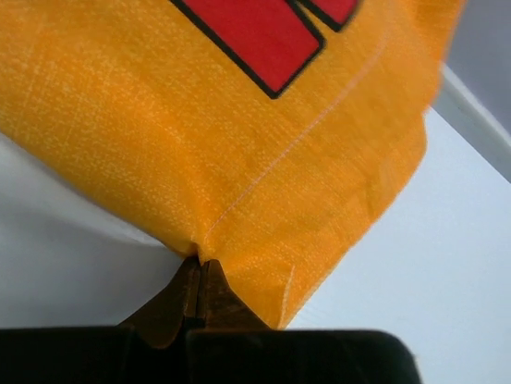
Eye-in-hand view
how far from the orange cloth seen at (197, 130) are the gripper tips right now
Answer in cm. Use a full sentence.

The separation between the fingertips and the orange cloth seen at (197, 130) measures 5.5 centimetres.

